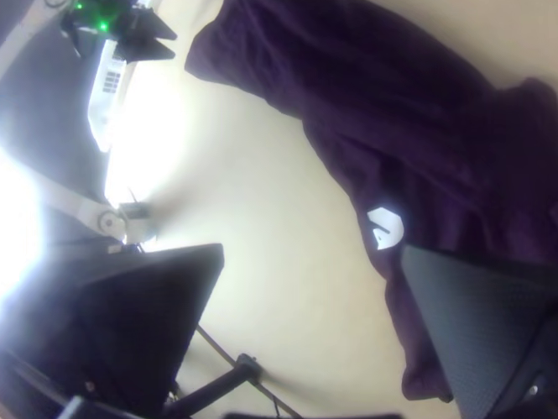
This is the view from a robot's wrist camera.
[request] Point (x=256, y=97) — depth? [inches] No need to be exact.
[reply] 14 inches
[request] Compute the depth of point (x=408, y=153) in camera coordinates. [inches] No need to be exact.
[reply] 8 inches
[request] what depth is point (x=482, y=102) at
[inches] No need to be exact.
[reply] 7 inches
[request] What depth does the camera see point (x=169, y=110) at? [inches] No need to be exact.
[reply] 19 inches
